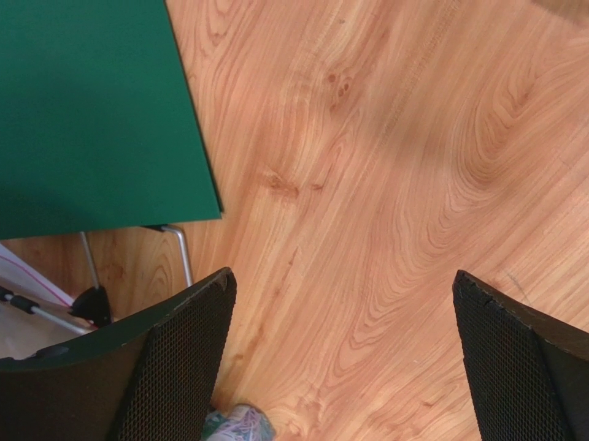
- the green board at [76, 154] lateral position vs fingertips (mm): 231 left
- tool tip to the green board at [76, 154] along axis (mm): 180
